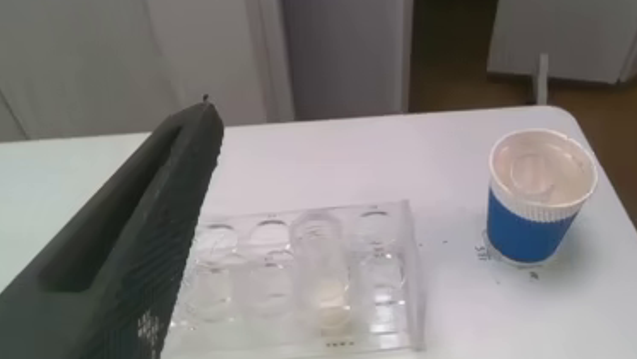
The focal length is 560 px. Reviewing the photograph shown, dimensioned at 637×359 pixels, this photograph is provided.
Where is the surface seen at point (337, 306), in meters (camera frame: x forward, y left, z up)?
(0.370, -0.014, -0.083)

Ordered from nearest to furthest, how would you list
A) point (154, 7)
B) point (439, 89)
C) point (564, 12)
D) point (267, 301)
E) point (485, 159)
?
point (267, 301), point (485, 159), point (154, 7), point (564, 12), point (439, 89)

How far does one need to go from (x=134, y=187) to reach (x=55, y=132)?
1561mm

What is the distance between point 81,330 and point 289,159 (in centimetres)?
45.2

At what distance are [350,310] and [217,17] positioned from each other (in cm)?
80.1

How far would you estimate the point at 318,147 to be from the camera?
1.754ft

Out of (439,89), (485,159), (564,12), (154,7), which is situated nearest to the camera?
(485,159)

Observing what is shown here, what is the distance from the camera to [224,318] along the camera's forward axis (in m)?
0.400

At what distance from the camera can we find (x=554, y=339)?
15.38 inches

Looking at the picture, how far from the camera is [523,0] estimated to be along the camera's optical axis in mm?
1419

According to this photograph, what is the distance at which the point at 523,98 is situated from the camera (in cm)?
160.0

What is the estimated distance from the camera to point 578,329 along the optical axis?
39.4 centimetres

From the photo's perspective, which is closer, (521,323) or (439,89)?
(521,323)

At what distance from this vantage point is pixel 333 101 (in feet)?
4.615

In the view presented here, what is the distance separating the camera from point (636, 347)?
379 mm

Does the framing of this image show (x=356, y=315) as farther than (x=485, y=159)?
No

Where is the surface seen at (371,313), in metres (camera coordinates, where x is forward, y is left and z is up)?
(0.403, -0.039, -0.096)

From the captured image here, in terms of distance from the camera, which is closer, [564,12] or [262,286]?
[262,286]

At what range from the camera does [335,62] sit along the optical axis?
4.304 ft

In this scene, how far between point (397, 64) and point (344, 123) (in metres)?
0.672

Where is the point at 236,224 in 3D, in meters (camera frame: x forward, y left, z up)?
(0.409, 0.057, -0.032)

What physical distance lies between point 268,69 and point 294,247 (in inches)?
28.21

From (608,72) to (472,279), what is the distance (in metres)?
1.372
